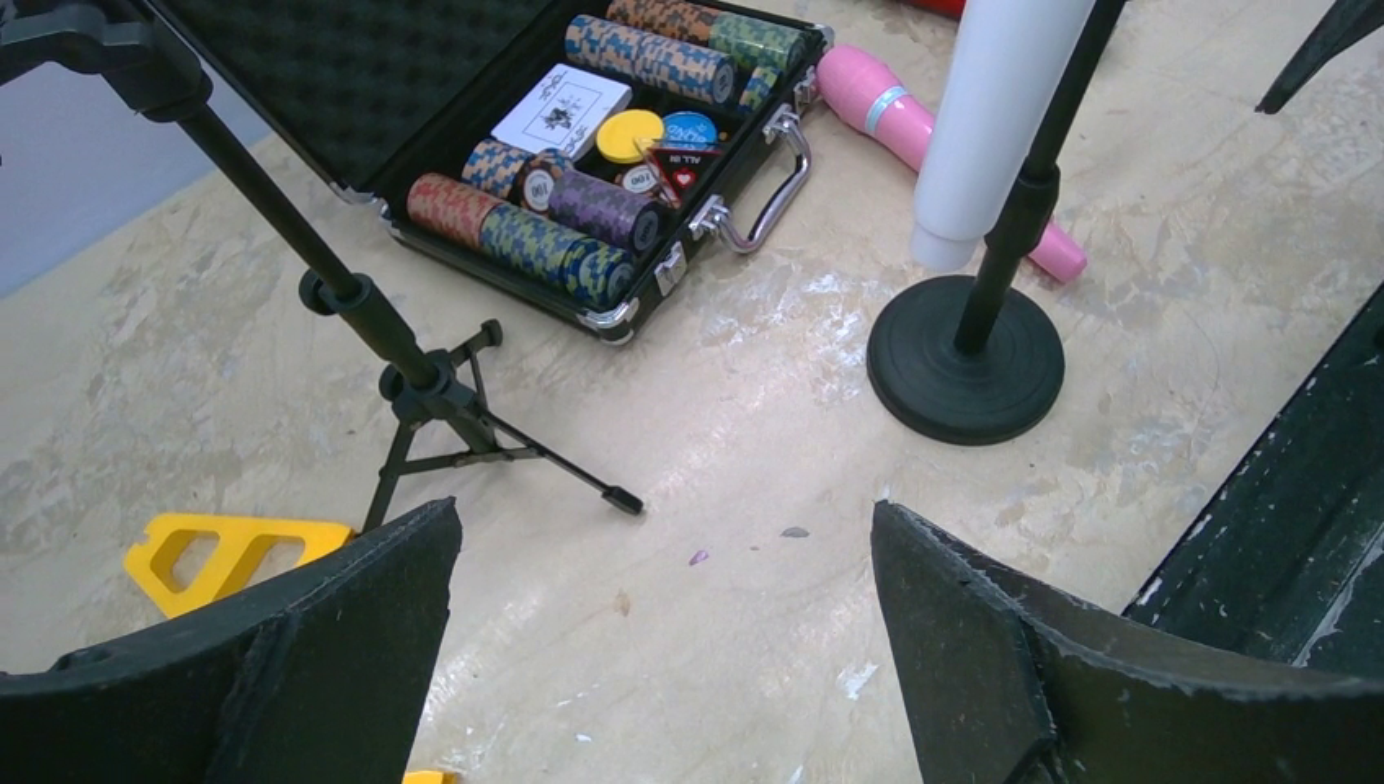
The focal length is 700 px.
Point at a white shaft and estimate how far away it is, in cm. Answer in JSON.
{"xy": [1015, 36], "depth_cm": 19.4}
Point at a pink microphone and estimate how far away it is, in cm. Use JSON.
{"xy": [867, 97], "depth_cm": 47.9}
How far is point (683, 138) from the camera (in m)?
0.505
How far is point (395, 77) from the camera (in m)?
0.490
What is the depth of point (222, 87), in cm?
57.2
